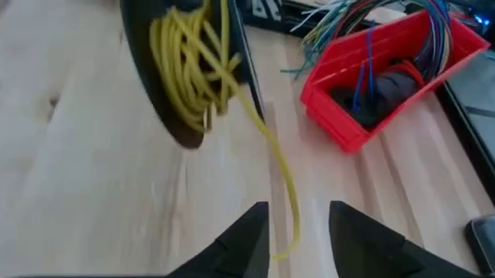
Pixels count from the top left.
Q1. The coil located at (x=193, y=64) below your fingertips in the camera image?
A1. no

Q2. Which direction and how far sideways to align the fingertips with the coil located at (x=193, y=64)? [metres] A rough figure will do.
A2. left: 0.04 m

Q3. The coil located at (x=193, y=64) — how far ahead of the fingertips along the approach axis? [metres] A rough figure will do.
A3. 0.02 m

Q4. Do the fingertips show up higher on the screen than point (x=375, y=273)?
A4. yes

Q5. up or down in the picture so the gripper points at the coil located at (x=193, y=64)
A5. up

